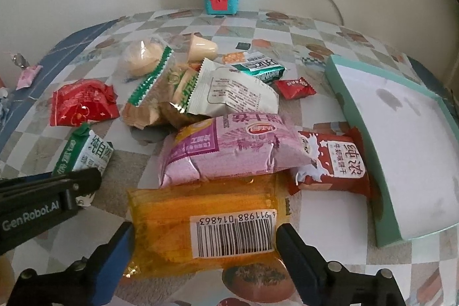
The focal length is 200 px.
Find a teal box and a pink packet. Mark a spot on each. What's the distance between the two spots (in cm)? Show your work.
Teal box: at (218, 0), depth: about 33.1 cm
Pink packet: at (238, 145), depth: about 11.9 cm
Gap in the image plane: about 35.3 cm
Depth gap = 33.1 - 11.9 = 21.2 cm
Total distance = sqrt(gap in the image plane^2 + depth gap^2) = sqrt(35.3^2 + 21.2^2) = 41.2 cm
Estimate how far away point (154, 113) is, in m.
0.162
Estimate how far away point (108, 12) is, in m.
0.440
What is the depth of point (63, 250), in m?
0.140
